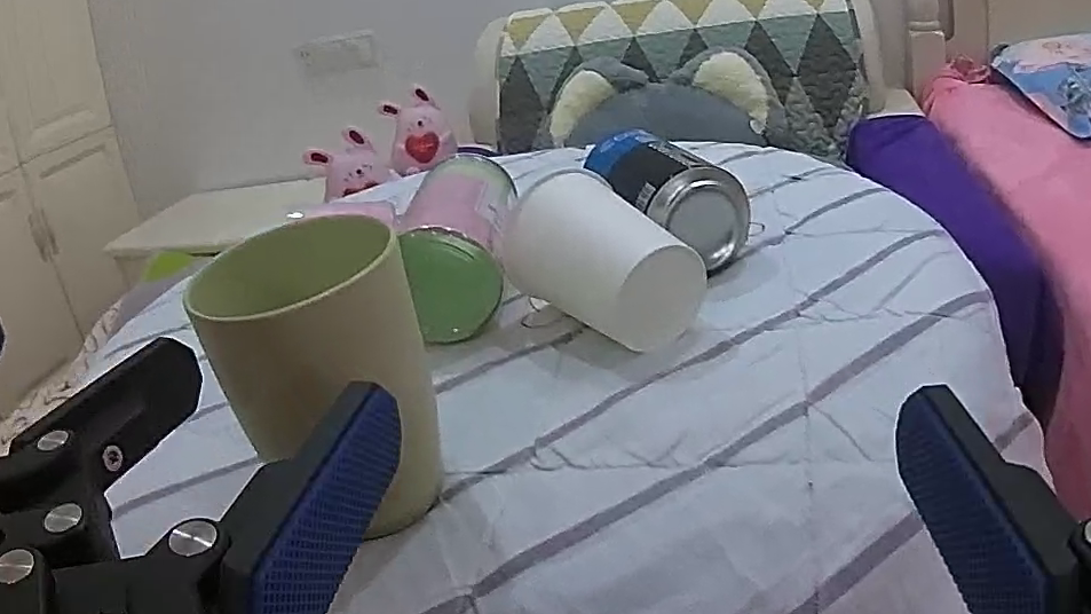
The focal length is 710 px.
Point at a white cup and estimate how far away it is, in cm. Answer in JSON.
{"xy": [584, 250], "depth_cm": 31.6}
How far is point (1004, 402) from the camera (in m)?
0.272
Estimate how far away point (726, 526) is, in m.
0.207
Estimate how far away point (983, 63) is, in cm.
125.3
